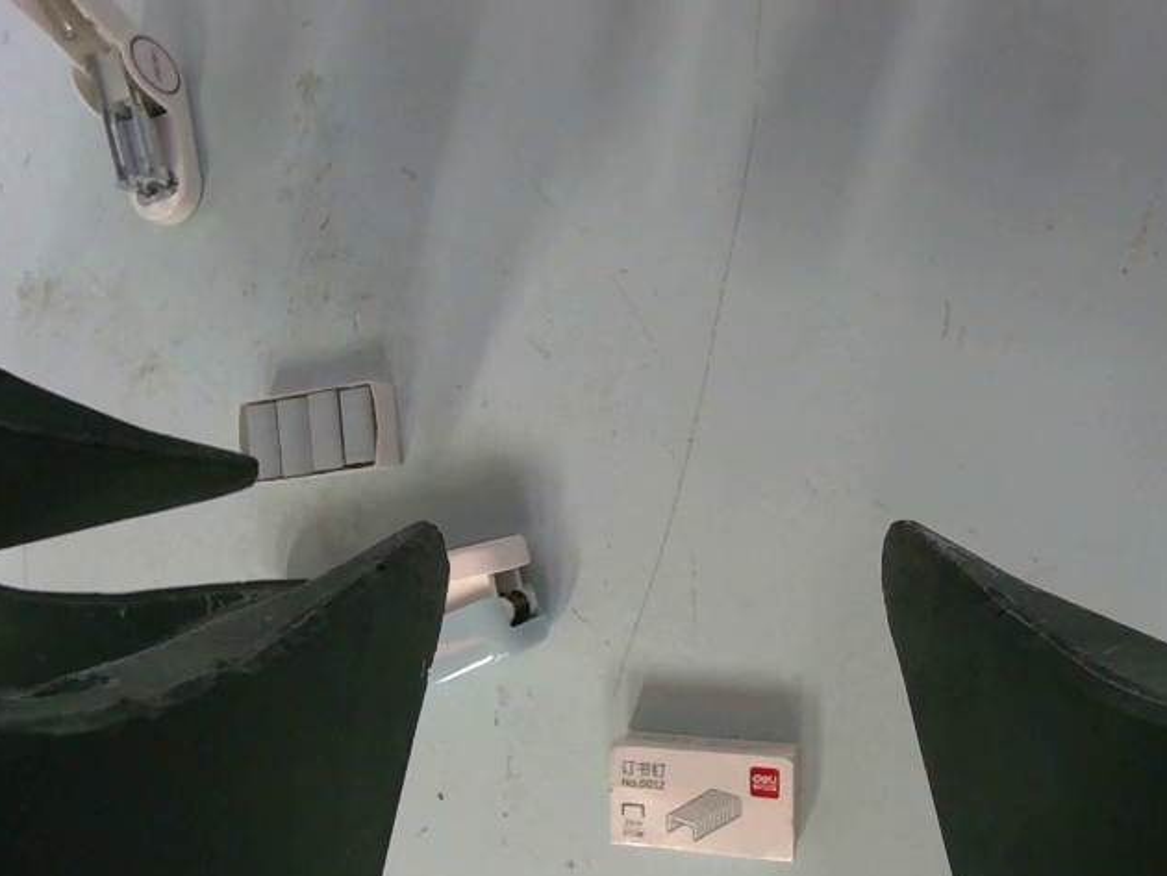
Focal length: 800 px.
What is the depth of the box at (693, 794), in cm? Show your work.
Actual size ≈ 5.3 cm
Edges: (610, 788), (793, 803)
Apparent size = √((793 − 610)² + (803 − 788)²) = 184 px
Depth = focal length × actual size / apparent size = 800 × 5.3 / 184 = 23.0 cm
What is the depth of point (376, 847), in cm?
11.5
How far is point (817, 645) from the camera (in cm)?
23.8
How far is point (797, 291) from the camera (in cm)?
24.2
